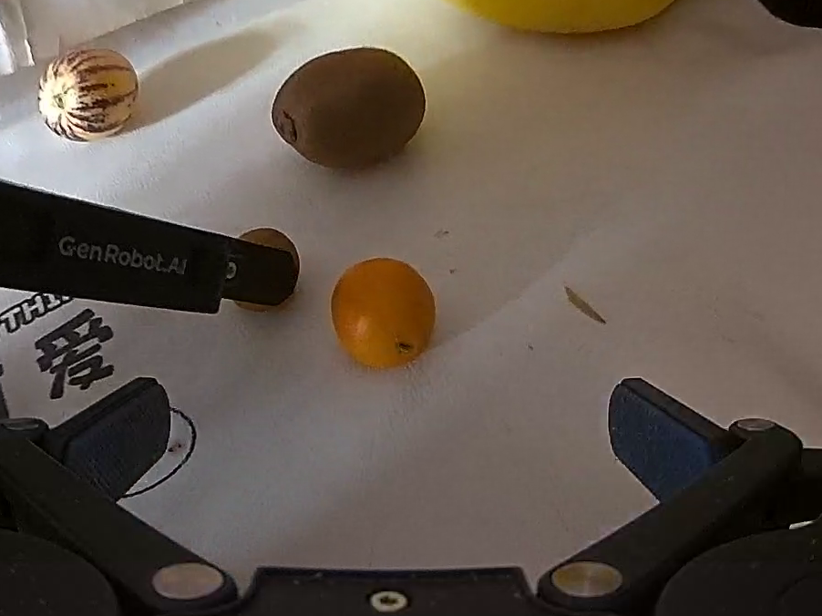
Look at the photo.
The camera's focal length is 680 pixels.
Which object has less sideways clearance from the picture's left border, the striped round fruit located at (x=89, y=87) or the small brown fruit located at (x=347, y=108)? the striped round fruit
Suppose a calibration error shifted a marker from the small brown fruit located at (x=347, y=108) to the striped round fruit located at (x=89, y=87). In which direction is the shift, right or left? left
